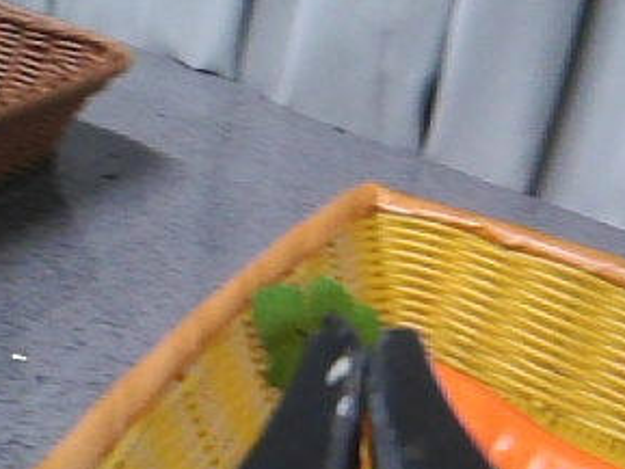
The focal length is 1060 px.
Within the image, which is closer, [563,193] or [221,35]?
[563,193]

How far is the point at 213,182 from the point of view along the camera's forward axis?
629 millimetres

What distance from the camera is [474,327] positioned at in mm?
480

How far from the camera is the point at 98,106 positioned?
0.704 m

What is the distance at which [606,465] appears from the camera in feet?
1.259

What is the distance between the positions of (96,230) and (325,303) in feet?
0.611

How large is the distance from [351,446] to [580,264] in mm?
393

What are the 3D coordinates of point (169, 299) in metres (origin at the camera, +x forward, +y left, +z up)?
(0.509, 0.067, -0.030)

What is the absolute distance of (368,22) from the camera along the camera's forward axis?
69.1 centimetres

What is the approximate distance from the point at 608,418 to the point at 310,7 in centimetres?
37.1

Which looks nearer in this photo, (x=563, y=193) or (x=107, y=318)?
(x=107, y=318)

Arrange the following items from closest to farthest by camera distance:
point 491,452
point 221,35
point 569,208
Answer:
point 491,452 < point 569,208 < point 221,35

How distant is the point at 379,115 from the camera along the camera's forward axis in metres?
0.723

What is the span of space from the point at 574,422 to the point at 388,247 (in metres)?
0.111

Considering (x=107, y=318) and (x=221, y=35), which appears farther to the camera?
(x=221, y=35)

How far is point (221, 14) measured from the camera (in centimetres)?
77.3

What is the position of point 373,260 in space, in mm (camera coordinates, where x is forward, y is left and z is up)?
(488, -28, -12)

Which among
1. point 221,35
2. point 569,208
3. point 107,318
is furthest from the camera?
point 221,35

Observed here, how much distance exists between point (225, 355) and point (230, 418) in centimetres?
2.1

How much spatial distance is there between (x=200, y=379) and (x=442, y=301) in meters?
0.156

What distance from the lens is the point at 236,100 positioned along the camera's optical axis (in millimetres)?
762

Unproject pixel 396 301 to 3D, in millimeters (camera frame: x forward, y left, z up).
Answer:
(491, -39, -31)

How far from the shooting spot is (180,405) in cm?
35.2
